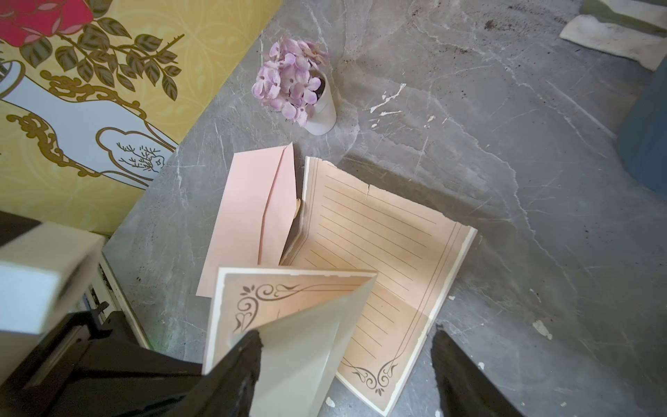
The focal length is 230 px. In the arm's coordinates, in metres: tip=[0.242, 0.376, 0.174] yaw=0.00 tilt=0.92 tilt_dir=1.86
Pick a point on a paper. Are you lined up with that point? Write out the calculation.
Paper: at (258, 204)
Where the gripper would land if it went straight down: (397, 329)
Offset right in the image: about -0.190 m
Offset up in the image: about 0.152 m
Image right, in the arm's axes = (cos(yaw), sin(yaw)) = (cos(0.00), sin(0.00)) = (1.000, 0.000)
Image up, in the arm's axes = (-sin(yaw), cos(yaw)) = (0.000, 1.000)
Move = offset right * image right + offset up * image up = -0.190 * (1.000, 0.000) + 0.152 * (0.000, 1.000) = (-0.190, 0.152) m
Goal = tip + move = (0.242, 0.376) + (-0.190, 0.152) = (0.052, 0.528) m
Distance to move = sqrt((-0.190)^2 + 0.152^2) = 0.243 m
Lined up (within 0.02 m)? 0.243 >= 0.02, so no
